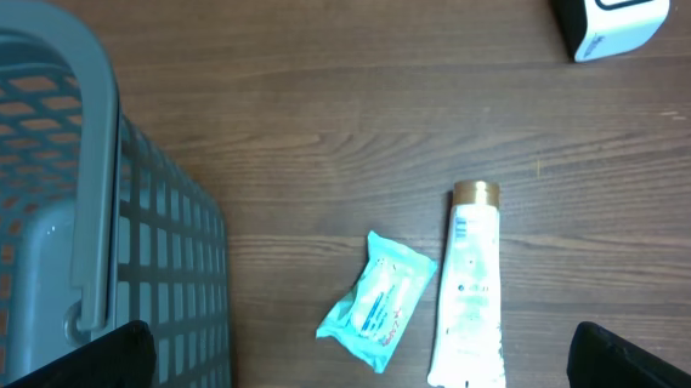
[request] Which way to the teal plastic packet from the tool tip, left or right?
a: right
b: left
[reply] a
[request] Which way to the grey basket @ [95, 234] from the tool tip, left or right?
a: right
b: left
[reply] b
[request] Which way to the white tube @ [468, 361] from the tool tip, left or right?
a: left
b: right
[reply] b
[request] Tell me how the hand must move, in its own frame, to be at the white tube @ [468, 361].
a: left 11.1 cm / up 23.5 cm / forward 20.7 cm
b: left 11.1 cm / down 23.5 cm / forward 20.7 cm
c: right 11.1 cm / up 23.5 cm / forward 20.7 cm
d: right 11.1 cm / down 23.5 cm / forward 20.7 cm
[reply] d
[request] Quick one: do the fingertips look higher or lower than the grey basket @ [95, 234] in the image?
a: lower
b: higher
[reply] a
